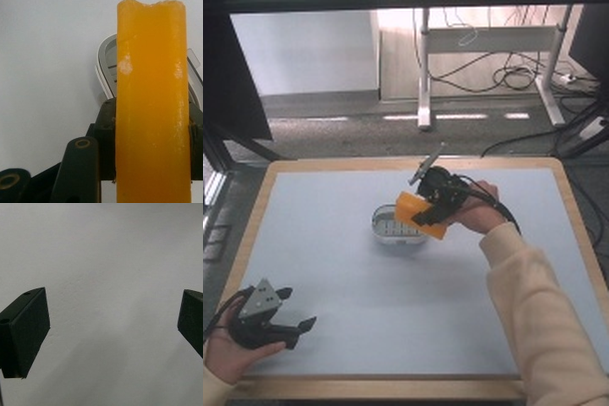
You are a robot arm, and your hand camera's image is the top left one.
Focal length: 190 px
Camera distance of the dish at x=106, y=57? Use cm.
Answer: ~19.0 cm
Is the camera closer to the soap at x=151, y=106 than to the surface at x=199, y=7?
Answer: yep
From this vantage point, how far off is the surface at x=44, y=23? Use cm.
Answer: ~26.3 cm
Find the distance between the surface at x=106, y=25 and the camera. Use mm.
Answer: ~255 mm
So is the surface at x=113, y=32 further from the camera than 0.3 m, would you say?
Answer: nope
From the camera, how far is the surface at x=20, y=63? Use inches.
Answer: ~9.9 in
